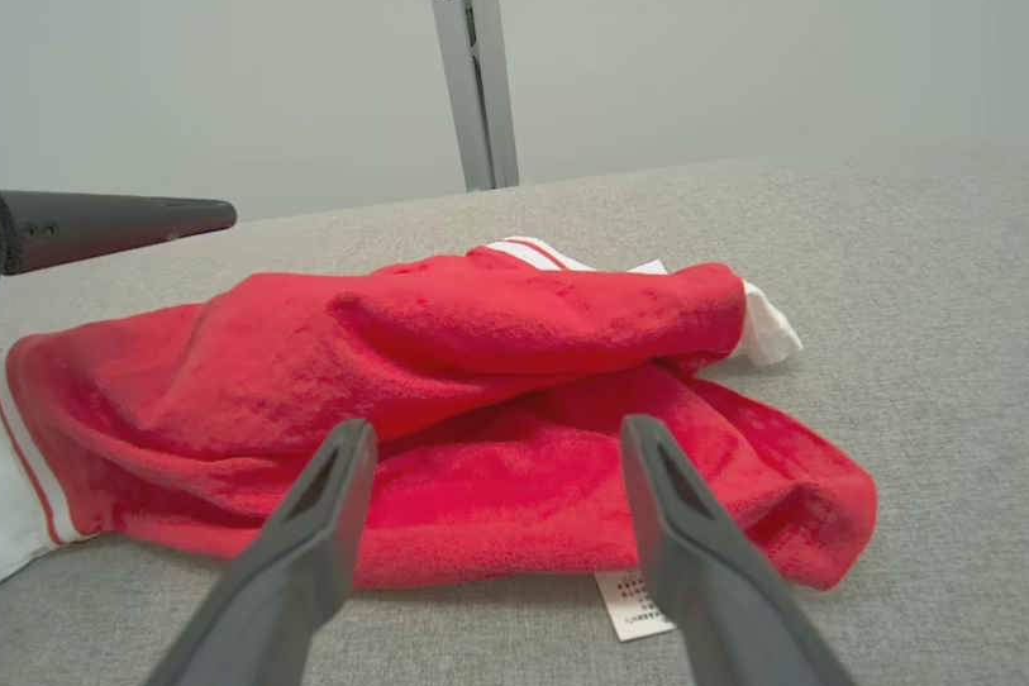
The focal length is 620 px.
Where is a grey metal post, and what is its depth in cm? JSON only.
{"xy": [468, 60], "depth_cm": 74.6}
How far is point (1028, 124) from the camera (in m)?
0.714
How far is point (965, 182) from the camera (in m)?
0.376
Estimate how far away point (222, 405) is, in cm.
21.5
